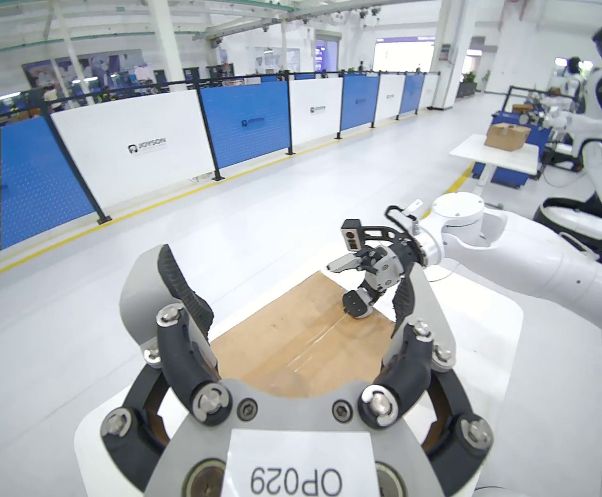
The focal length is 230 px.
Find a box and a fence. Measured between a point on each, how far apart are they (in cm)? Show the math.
Box: pixel (509, 137), depth ≈ 214.8 cm
Fence: pixel (67, 164), depth ≈ 192.7 cm
Offset across the image ≈ 432.6 cm
Depth offset = 214.8 - 192.7 = 22.1 cm
Straight-line distance = sqrt(offset across the image^2 + depth offset^2) = sqrt(432.6^2 + 22.1^2) = 433.2 cm
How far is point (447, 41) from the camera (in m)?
5.022
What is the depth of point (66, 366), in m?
1.126
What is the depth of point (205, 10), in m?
4.022
